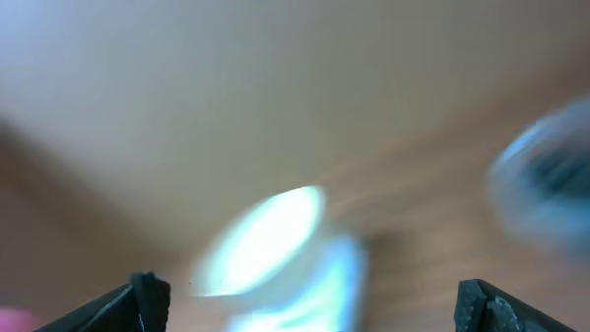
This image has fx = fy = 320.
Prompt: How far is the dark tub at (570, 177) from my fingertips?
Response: About 9 inches

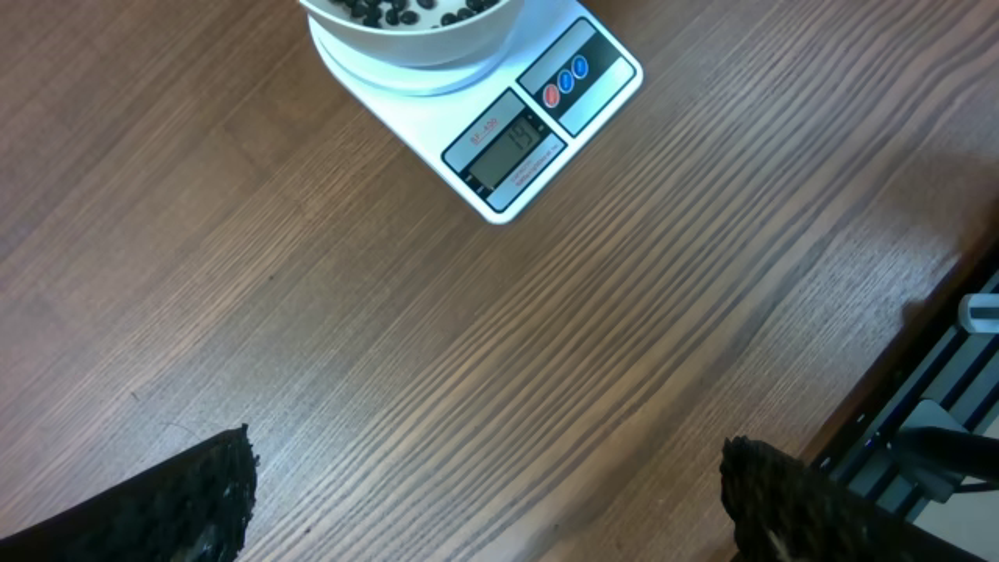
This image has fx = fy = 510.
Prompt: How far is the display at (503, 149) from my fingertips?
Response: About 10 inches

